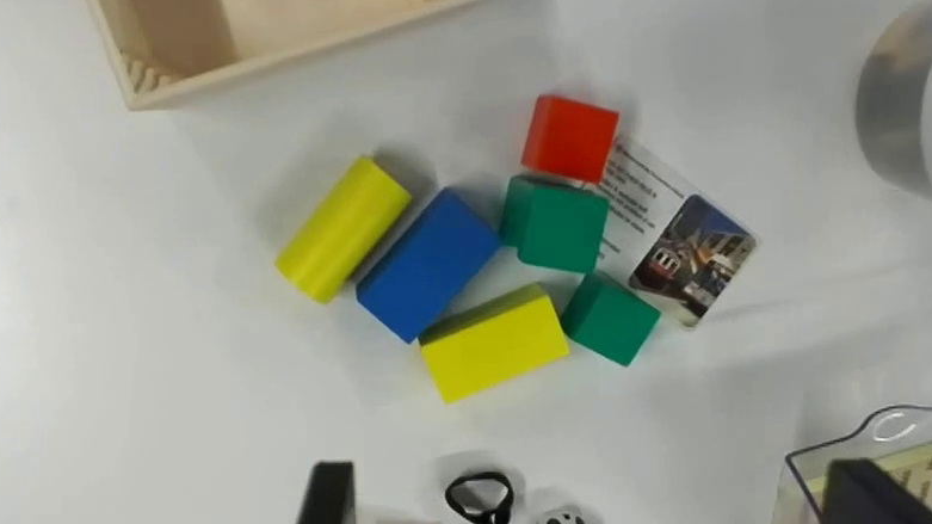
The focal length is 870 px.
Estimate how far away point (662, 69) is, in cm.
37.6
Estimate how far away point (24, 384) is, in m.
0.393
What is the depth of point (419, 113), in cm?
37.4
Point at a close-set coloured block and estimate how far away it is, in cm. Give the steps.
Pixel: (451, 245)
Edges: (380, 320), (476, 213)
Size in the image = √((476 − 380)² + (320 − 213)²) = 144 px
Actual size ≈ 6.0 cm
Distance from the camera = focal length × actual size ÷ size in the image = 870 × 6.0 ÷ 144 = 36.2 cm
